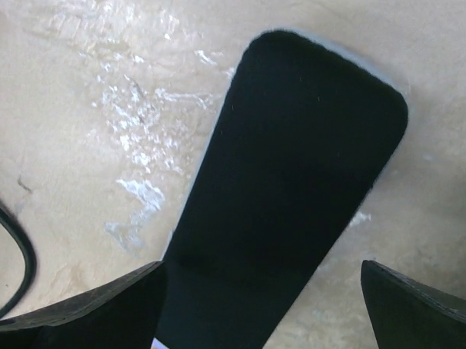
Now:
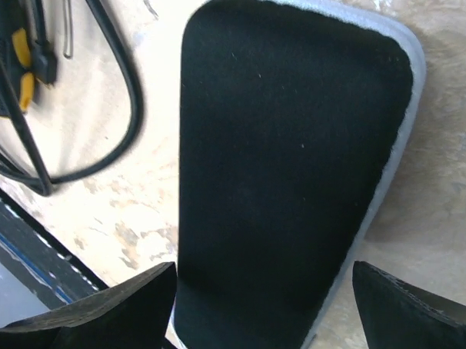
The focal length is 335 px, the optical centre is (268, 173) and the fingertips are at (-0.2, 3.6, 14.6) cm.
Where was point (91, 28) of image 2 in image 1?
out of view
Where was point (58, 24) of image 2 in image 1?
out of view
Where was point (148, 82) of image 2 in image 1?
[34, 235]
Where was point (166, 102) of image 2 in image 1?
[52, 246]
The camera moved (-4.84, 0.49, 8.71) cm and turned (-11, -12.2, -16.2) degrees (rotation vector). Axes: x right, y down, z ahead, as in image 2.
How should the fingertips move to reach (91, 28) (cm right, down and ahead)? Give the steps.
In image 1: out of view, so can't triangulate
Depth ≈ 18.5 cm
Right of the camera ≈ -9.9 cm
Down from the camera ≈ -8.2 cm
Offset = (right, down, depth) − fingertips = (-9.9, -8.2, 18.5) − (-0.2, 3.6, 14.6) = (-9.7, -11.8, 3.9) cm
Between the fingers? no
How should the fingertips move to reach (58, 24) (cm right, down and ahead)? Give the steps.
In image 1: out of view, so can't triangulate
Depth ≈ 19.5 cm
Right of the camera ≈ -12.4 cm
Down from the camera ≈ -8.8 cm
Offset = (right, down, depth) − fingertips = (-12.4, -8.8, 19.5) − (-0.2, 3.6, 14.6) = (-12.2, -12.4, 4.9) cm
Between the fingers? no
